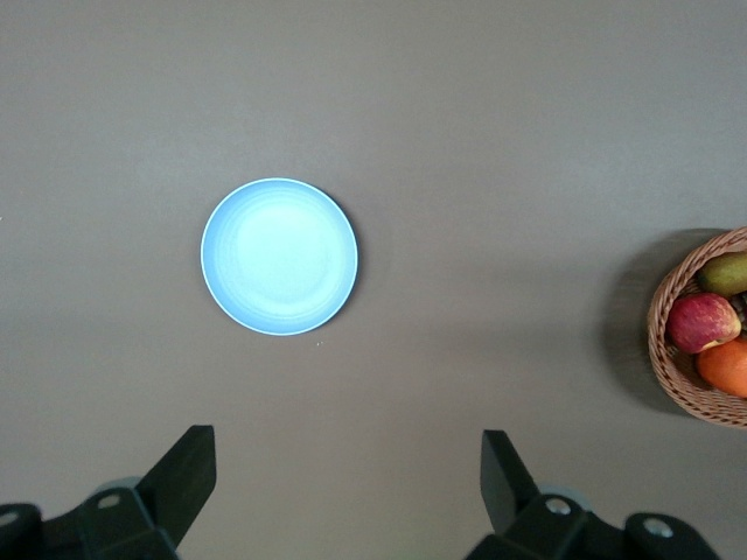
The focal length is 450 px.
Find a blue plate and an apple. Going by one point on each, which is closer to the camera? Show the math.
Blue plate: pixel (278, 239), depth ≈ 58.5 cm
Apple: pixel (704, 321), depth ≈ 50.6 cm
Comparison: 50.6 < 58.5
Answer: apple
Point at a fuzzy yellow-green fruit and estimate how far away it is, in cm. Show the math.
Pixel: (721, 277)
Opposite edges: (721, 254), (721, 295)
Apparent span = 295 - 254 = 41 px
Physical span ≈ 4.8 cm
Depth = focal length · physical span / apparent span = 450 · 4.8 / 41 = 52.7 cm
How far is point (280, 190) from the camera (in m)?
0.570
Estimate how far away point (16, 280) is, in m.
0.612
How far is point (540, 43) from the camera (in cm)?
54.5
